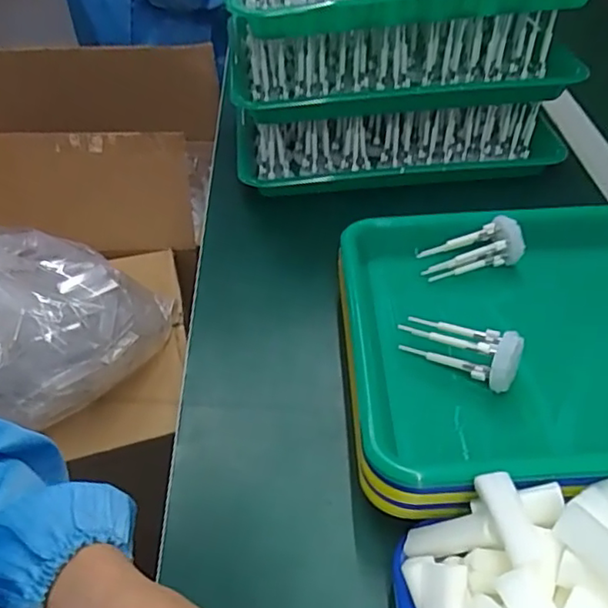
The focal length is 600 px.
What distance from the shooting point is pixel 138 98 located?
3.709ft

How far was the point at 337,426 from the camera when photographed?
401mm

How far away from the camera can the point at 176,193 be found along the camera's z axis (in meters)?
0.90

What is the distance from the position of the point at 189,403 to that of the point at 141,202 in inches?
21.41

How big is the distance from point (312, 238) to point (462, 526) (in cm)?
33.4

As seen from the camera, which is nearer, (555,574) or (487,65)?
(555,574)

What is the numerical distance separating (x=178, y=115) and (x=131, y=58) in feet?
0.39

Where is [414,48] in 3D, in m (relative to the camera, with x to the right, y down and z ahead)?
(0.109, -0.250, 0.614)

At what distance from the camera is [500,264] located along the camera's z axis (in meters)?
0.47

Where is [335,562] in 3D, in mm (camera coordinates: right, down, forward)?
(18, 150, 336)

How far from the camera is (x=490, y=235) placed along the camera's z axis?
46.1cm

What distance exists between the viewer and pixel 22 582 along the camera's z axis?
26.8 centimetres

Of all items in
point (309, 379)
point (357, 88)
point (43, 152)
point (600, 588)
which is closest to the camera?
point (600, 588)

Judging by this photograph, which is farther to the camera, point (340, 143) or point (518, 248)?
point (340, 143)

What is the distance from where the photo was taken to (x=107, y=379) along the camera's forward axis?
0.66 meters

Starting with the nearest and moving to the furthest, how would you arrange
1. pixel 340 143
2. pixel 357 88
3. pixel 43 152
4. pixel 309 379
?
pixel 309 379 < pixel 357 88 < pixel 340 143 < pixel 43 152

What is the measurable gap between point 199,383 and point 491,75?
40.3 cm

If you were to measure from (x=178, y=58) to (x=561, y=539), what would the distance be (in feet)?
3.39

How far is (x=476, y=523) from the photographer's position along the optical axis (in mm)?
291

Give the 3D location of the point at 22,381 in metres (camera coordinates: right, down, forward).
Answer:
(-0.290, 0.081, 0.615)

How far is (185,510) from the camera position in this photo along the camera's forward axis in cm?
36.6

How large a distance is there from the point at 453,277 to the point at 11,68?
3.290 ft

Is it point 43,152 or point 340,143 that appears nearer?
point 340,143
